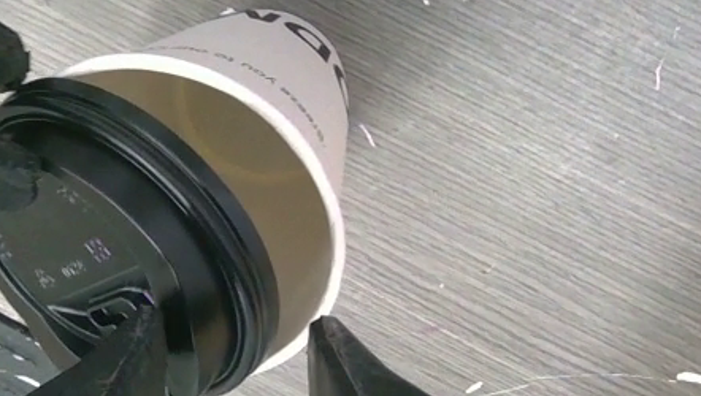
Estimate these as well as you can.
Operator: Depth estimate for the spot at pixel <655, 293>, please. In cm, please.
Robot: Approximately 27 centimetres.
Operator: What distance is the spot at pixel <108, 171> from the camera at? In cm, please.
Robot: Roughly 13 centimetres from the viewpoint.
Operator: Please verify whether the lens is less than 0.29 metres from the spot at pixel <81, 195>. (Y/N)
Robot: Y
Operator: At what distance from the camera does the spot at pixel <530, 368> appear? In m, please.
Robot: Roughly 0.30 metres.
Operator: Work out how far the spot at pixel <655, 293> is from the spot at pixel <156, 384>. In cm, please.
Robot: roughly 21 centimetres
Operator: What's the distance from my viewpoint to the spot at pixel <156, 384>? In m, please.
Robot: That's 0.12 metres.
